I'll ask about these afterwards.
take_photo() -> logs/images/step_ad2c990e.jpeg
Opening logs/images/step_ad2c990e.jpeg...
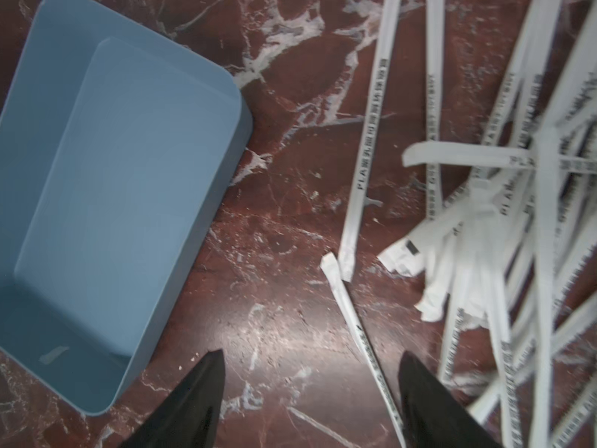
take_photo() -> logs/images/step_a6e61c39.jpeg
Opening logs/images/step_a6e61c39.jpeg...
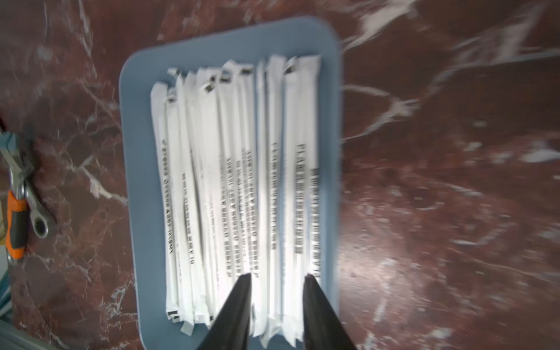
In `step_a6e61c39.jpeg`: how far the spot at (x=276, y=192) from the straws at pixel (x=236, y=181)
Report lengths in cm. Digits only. 4.1
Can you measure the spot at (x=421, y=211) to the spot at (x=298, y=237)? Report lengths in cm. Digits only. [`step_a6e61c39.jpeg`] 10.2
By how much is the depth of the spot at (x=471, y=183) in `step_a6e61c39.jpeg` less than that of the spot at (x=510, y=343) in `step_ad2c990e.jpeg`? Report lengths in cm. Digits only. 3.0
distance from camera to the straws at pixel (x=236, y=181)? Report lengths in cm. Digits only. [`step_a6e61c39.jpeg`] 19.2
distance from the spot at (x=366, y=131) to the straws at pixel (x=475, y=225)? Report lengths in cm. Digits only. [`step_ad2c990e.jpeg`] 10.0
